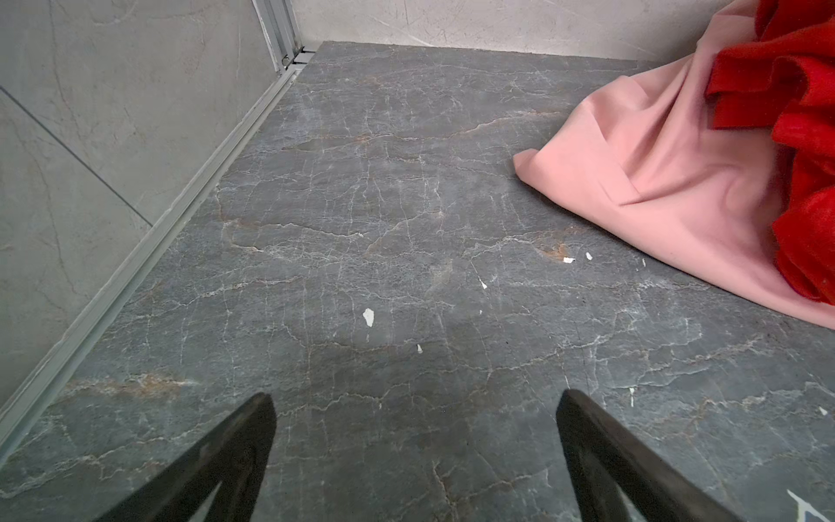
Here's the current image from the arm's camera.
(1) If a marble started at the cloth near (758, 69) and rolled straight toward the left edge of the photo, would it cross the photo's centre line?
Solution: yes
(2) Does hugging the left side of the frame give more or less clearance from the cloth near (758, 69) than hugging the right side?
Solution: more
